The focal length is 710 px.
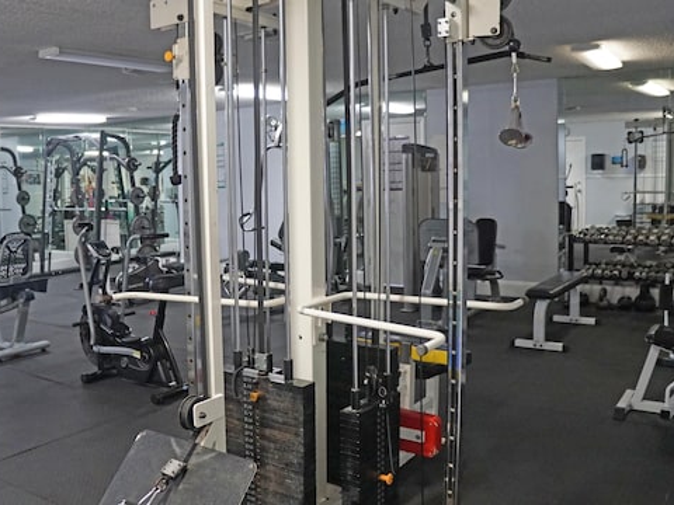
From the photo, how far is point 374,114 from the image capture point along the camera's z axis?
7.75 ft

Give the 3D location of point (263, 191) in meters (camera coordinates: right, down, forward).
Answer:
(-0.24, -0.20, 2.30)

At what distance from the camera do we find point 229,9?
194 centimetres

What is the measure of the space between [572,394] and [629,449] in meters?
0.82

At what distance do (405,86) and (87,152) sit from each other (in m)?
4.39

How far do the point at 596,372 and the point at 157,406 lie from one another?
2745mm

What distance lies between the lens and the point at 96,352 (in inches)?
181

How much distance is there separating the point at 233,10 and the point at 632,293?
5403 millimetres

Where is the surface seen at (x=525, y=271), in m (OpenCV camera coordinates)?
(1.84, 0.19, 7.09)

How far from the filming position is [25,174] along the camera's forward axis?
8.97m

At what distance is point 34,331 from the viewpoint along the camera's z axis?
238 inches

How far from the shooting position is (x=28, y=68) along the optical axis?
490 cm

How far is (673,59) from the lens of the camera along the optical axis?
5800mm

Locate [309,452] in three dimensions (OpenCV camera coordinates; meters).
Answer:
(-0.08, 0.60, 2.15)

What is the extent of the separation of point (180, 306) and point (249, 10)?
519cm

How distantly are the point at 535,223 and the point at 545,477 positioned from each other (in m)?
4.27

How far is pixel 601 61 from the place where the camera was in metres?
5.69

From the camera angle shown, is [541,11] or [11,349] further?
[11,349]

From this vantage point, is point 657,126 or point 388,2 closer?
point 388,2

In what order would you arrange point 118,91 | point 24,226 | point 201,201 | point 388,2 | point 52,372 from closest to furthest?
1. point 201,201
2. point 388,2
3. point 52,372
4. point 118,91
5. point 24,226

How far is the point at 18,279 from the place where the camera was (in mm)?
6107

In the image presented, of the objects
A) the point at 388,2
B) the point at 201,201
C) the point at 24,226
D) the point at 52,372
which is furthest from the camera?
the point at 24,226

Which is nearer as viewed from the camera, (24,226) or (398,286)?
(398,286)
